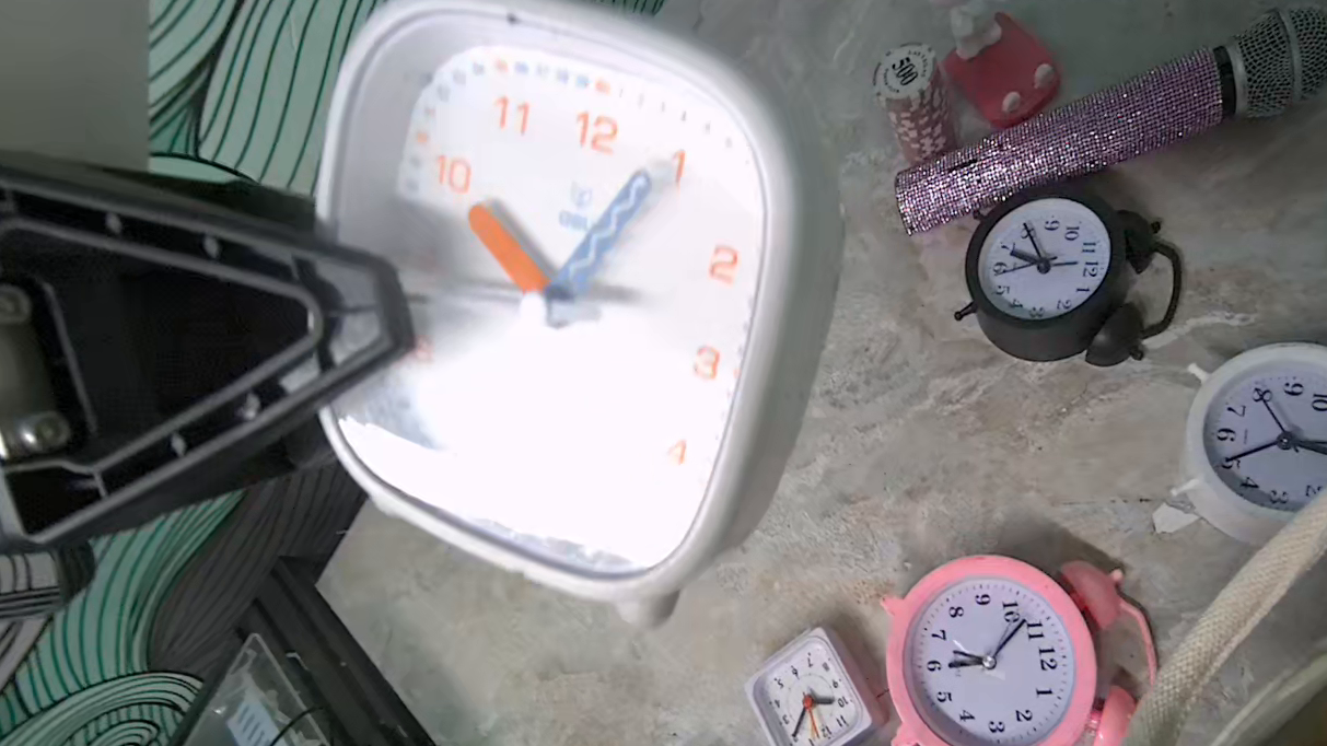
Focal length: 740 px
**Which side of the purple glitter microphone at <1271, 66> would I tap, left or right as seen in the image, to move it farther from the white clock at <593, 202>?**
left

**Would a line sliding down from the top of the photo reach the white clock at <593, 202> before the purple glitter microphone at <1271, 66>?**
no

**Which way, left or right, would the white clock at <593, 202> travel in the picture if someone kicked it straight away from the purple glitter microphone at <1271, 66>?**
left

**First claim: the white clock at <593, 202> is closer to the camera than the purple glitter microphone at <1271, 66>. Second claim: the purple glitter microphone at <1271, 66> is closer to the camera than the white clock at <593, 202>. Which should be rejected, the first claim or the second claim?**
the second claim

